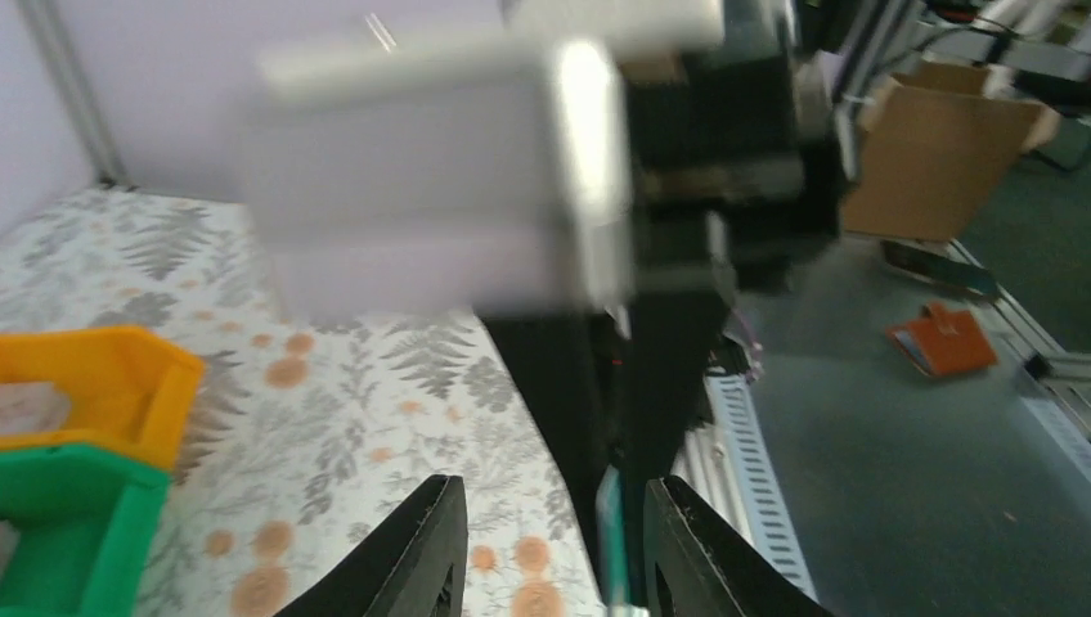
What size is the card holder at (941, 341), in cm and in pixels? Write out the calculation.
True size ≈ 7.9 cm
Edges: (922, 313), (960, 373)
Apparent size = √((960 − 922)² + (373 − 313)²) = 71 px
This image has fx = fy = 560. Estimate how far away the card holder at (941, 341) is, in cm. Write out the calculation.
Distance = focal length × true size ÷ apparent size = 560 × 7.9 ÷ 71 = 62.3 cm
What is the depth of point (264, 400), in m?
0.528
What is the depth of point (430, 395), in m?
0.556
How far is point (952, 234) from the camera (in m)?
0.879
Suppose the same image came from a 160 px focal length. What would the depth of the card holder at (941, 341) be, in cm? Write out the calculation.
Distance = focal length × true size ÷ apparent size = 160 × 7.9 ÷ 71 = 17.8 cm
